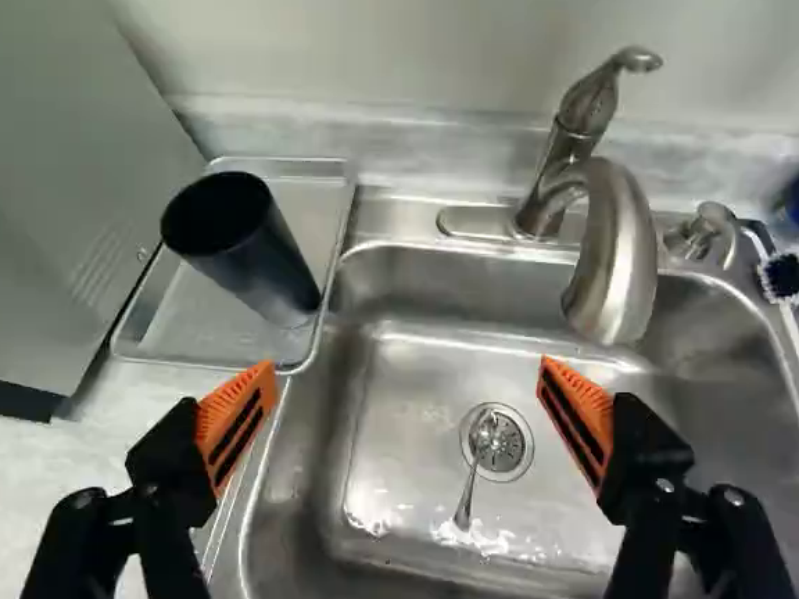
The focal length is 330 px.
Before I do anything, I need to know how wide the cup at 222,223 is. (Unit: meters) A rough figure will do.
0.08m
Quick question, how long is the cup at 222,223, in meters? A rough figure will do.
0.16m
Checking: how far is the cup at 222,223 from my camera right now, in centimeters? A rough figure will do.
30cm
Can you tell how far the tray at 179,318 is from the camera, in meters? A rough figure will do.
0.40m
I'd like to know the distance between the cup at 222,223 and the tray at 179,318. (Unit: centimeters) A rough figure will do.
18cm
